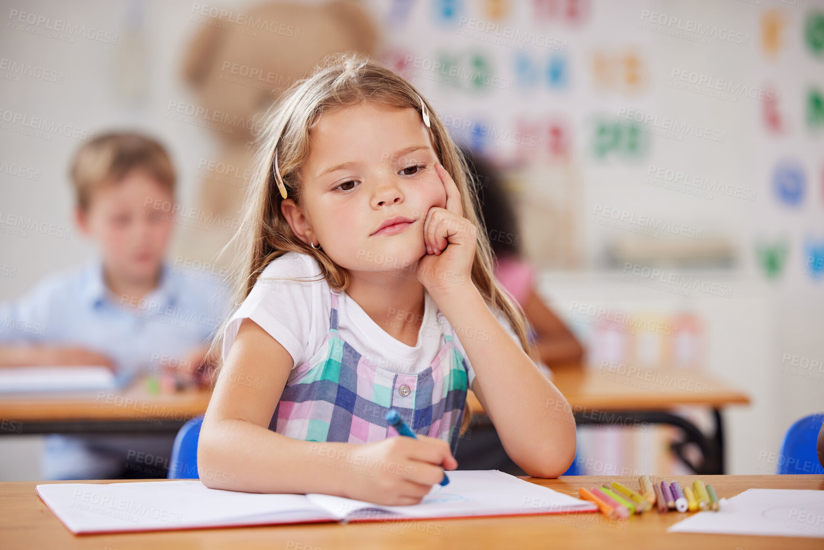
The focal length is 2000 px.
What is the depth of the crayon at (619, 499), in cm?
155.8
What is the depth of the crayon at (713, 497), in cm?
156.0
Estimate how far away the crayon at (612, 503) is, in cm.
155.1
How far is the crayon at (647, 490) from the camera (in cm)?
158.0
